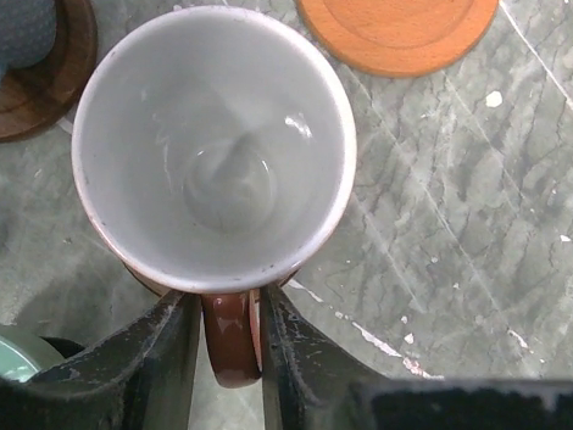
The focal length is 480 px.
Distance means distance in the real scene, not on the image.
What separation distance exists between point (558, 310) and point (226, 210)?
0.152m

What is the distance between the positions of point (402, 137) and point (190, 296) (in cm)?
13.0

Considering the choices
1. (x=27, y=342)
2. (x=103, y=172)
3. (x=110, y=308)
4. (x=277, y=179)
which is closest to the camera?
(x=103, y=172)

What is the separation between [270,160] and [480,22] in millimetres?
119

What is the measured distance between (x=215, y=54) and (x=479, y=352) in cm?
16.8

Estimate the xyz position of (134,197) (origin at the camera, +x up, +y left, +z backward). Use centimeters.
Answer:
(0.5, 4.3, -13.1)

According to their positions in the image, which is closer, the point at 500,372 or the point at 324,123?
the point at 324,123

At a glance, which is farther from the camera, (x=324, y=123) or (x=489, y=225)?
(x=489, y=225)

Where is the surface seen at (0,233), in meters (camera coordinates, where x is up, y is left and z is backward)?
(-0.008, 0.125, -0.198)

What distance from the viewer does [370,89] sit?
0.215 metres

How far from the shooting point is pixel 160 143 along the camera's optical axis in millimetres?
145

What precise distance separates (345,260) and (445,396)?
0.175m

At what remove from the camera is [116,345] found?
0.090 meters

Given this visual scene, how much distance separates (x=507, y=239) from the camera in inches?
8.48

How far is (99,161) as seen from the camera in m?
0.117

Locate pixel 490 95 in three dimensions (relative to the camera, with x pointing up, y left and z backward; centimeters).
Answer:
(5.3, -9.0, -21.9)

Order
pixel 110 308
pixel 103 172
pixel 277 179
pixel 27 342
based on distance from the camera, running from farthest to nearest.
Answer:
pixel 110 308, pixel 277 179, pixel 27 342, pixel 103 172

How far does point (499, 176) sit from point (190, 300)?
0.155 metres

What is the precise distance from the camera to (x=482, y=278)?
0.700ft

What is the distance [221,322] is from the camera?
0.419 ft

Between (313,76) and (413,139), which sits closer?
(313,76)

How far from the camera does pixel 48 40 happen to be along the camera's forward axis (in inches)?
7.39

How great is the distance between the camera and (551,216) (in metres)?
0.218
